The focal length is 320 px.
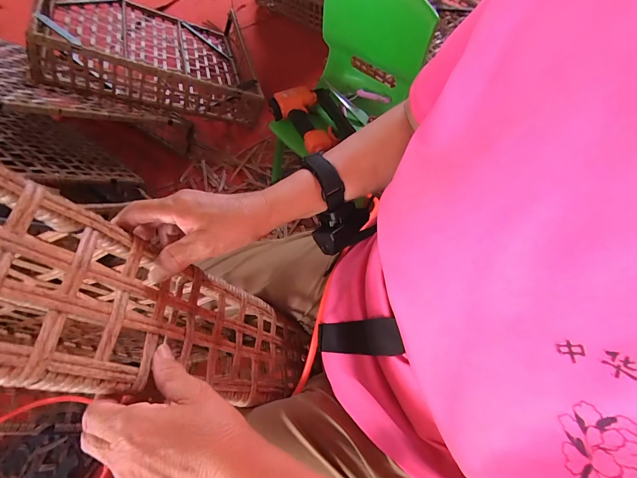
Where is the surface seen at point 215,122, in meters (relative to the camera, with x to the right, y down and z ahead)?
(-0.358, -0.406, 1.122)

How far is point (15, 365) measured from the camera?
19.6 centimetres

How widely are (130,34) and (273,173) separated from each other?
794 millimetres

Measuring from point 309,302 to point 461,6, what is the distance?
1.45 m

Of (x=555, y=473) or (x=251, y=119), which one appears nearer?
(x=555, y=473)

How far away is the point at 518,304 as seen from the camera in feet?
0.57

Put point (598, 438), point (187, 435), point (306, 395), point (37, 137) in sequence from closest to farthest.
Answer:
point (598, 438) < point (187, 435) < point (306, 395) < point (37, 137)

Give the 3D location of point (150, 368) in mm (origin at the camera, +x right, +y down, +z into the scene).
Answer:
(-142, 110, 272)

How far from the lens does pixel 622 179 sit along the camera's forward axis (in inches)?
5.42

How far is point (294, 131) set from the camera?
825 mm

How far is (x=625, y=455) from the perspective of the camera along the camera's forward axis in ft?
0.45

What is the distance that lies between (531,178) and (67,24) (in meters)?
1.49

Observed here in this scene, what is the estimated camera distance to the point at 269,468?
0.737 ft

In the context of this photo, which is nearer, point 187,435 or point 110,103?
point 187,435

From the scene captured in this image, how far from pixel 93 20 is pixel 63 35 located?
0.41 meters

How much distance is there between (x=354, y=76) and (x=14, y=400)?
1.07 metres

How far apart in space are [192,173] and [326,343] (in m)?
0.96

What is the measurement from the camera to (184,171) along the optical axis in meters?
1.18

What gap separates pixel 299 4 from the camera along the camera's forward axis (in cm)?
162.3

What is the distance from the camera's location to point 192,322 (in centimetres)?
32.3

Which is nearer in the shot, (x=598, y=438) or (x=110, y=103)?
(x=598, y=438)

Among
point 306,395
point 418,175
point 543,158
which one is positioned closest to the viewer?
point 543,158

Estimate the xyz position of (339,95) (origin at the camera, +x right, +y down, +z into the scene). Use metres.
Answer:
(0.057, -0.384, 0.859)
